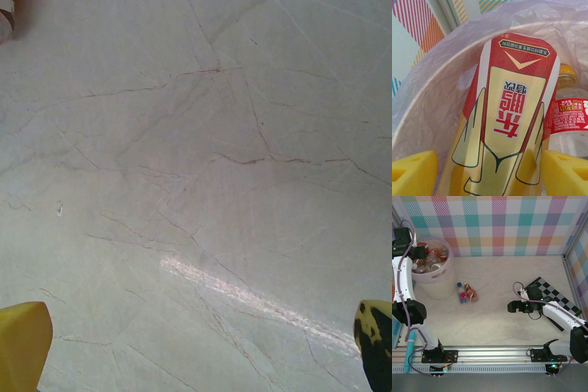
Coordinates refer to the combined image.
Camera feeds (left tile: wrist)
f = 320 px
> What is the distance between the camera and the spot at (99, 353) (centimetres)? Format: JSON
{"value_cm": 23.4}
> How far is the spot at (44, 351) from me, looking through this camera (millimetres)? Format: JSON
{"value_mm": 90}
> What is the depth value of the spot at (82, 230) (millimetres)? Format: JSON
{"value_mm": 236}
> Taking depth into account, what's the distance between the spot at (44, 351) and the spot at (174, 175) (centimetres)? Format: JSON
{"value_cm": 12.1}
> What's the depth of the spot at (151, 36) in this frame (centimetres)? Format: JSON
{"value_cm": 19.5}
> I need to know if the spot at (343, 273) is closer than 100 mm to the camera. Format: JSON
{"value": false}
